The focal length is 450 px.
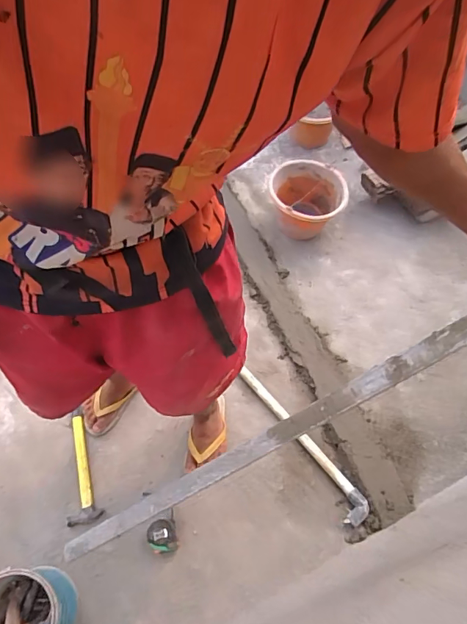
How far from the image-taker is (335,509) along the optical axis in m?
1.144

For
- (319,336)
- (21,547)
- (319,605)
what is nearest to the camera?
(319,605)

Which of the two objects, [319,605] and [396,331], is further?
[396,331]

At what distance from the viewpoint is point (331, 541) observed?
110.9 cm

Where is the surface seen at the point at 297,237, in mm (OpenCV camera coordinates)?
(228, -263, 1583)

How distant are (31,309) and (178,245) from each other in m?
0.179

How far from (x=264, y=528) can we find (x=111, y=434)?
0.489 meters

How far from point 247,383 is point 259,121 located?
1.077 m

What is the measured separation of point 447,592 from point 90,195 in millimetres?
548

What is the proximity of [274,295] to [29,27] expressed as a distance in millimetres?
1250

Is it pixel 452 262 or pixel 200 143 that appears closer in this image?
pixel 200 143

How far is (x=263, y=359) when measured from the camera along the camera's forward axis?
136.6 centimetres

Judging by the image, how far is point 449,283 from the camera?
57.39 inches

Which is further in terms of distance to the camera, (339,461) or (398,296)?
(398,296)

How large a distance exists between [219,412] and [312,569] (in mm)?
444

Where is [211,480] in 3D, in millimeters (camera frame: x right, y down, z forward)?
(-39, 289, 768)

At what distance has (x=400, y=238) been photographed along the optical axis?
1581 mm

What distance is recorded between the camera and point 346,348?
1.377 m

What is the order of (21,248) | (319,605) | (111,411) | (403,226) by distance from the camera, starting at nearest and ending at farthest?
(21,248)
(319,605)
(111,411)
(403,226)

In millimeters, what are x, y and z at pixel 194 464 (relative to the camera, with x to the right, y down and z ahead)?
(-103, 399, 1171)

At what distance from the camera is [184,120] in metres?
0.256

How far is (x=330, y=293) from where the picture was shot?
146.4 centimetres

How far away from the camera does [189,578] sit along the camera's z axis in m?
1.072
